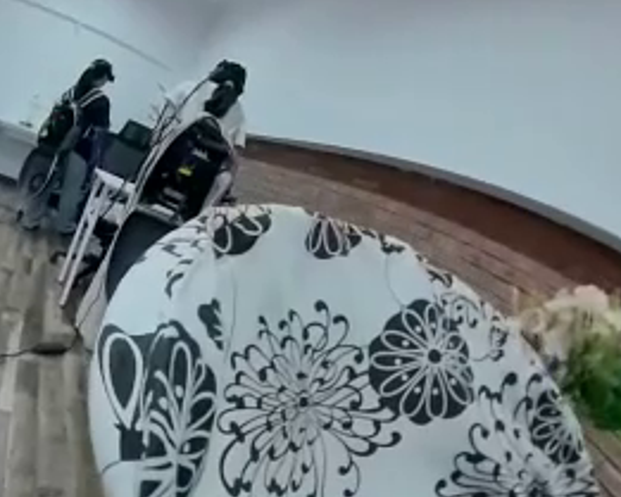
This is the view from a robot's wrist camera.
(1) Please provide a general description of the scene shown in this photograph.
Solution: The photograph shows a tilted view of an indoor room with plain, pale walls and a wood-patterned floor. A large, rounded white surface with a black floral pattern fills much of the foreground. People are gathered around a table with equipment in the background at the upper left.
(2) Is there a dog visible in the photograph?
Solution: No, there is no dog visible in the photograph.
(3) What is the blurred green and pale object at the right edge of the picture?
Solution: Apparently a plant with pale flowers.
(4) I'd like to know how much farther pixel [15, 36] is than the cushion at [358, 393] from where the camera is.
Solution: 2.77 m.
